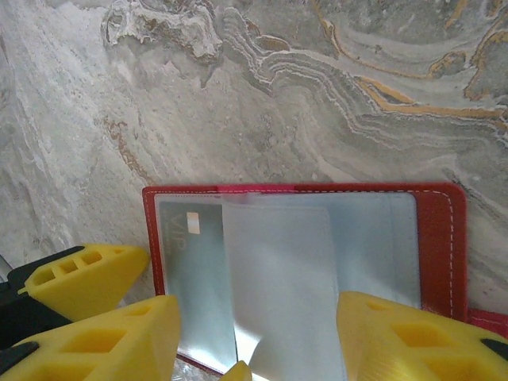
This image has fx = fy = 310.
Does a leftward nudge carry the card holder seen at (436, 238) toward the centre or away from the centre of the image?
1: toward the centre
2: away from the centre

1: toward the centre

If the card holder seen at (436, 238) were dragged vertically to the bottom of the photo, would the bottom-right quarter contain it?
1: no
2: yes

2: yes

